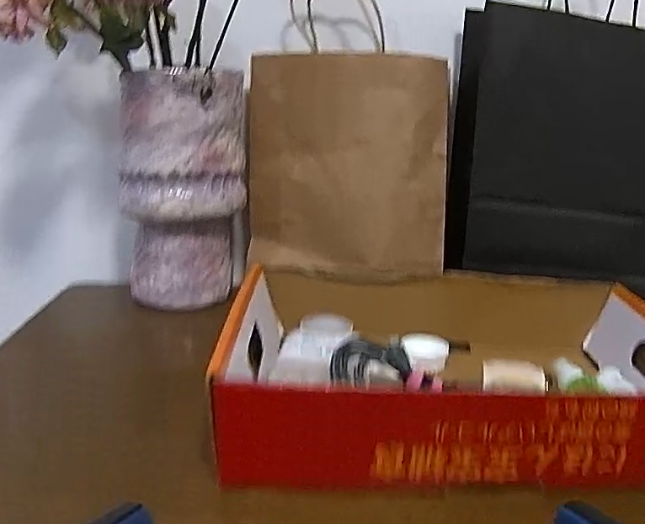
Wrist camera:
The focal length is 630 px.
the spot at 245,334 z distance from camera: 416 mm
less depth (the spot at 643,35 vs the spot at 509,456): The spot at 509,456
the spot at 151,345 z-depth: 542 mm
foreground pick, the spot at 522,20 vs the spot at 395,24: The spot at 522,20
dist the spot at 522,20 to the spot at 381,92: 162 mm
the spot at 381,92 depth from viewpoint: 630 mm
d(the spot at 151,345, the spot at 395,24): 429 mm
